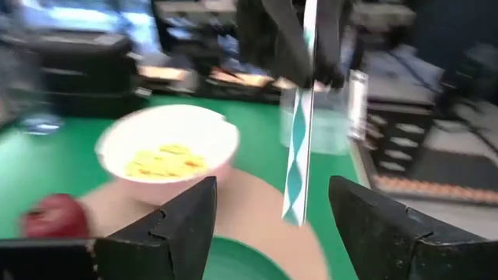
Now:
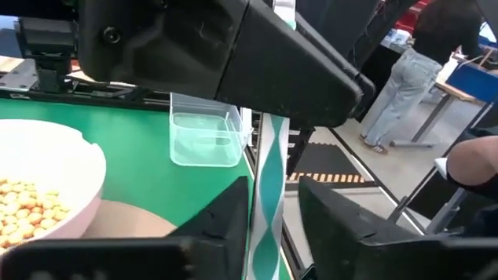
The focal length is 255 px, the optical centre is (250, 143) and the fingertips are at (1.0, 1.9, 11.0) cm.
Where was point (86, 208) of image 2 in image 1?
[217, 168]
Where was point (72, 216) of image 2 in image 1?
[206, 172]
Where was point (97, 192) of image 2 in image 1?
[228, 158]
